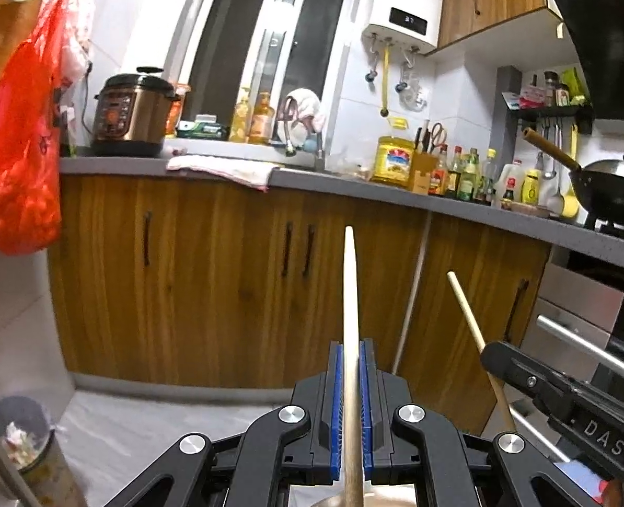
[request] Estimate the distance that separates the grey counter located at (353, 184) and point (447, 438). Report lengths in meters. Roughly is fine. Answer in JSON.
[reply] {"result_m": 0.86}
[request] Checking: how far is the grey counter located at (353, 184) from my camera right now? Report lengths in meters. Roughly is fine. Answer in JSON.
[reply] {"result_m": 0.89}
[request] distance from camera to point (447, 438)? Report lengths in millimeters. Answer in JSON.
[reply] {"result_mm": 63}
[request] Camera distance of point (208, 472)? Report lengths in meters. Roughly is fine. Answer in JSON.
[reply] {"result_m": 0.06}
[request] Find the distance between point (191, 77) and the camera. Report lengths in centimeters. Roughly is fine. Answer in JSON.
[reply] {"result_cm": 133}
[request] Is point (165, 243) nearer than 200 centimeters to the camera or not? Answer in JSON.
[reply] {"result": true}
